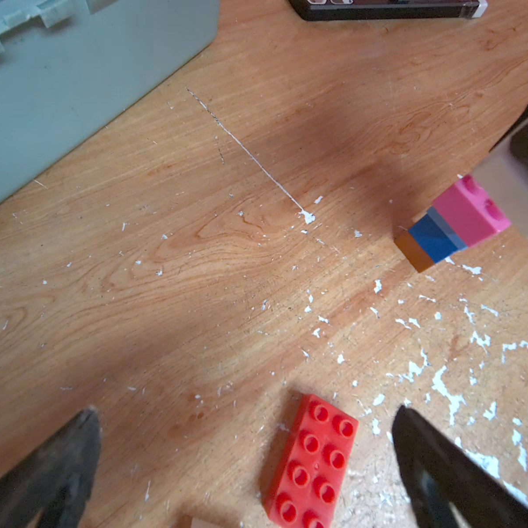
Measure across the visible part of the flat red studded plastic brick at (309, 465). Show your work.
Actual size ≈ 3.6 cm
Edge pixels: (283, 455), (344, 479)
Size in pixels = √((344 - 283)² + (479 - 455)²) = 66 px
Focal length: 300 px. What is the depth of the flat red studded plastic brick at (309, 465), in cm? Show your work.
Distance from the camera = focal length · actual size / size in pixels = 300 · 3.6 / 66 = 16.4 cm
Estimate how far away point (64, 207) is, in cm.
23.3
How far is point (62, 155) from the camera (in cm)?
24.4
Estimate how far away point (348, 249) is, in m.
0.25
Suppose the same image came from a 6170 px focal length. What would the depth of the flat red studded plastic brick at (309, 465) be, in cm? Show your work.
Distance from the camera = focal length · actual size / size in pixels = 6170 · 3.6 / 66 = 336.5 cm
